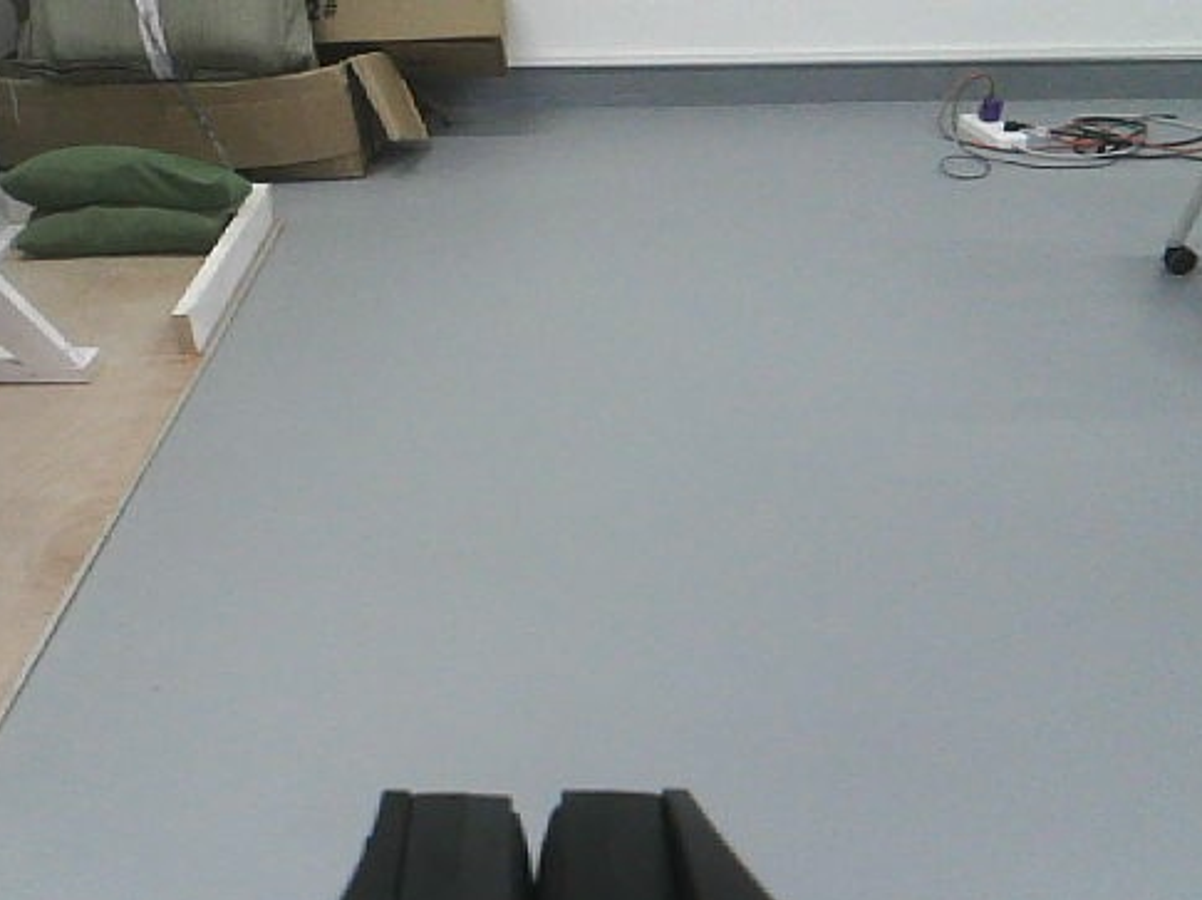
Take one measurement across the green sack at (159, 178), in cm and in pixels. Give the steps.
Physical size ~ 48.3 cm
Edges: (3, 174), (246, 181)
Size in pixels = sqrt((246 - 3)**2 + (181 - 174)**2) = 243 px
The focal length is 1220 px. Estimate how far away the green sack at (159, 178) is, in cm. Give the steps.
Depth = focal length * physical size / size in pixels = 1220 * 48.3 / 243 = 242.5 cm
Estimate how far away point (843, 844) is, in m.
1.273
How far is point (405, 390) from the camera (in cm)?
209.4
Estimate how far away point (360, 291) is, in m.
2.430
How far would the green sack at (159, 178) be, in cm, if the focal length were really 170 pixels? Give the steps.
Depth = focal length * physical size / size in pixels = 170 * 48.3 / 243 = 33.8 cm
